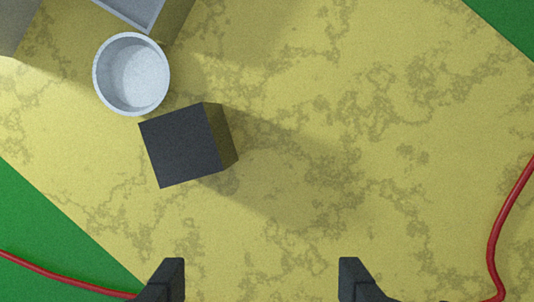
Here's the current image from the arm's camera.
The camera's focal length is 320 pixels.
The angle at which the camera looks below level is 80 deg.
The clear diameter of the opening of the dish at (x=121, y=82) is 6 cm.
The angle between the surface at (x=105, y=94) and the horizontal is 69 deg.
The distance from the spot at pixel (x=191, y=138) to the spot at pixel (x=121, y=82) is 10 cm.
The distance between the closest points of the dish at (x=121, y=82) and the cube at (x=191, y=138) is 1 cm.
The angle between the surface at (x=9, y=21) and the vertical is 0 deg.
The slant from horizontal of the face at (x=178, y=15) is 90 deg.
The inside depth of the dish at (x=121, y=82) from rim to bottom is 1 cm.
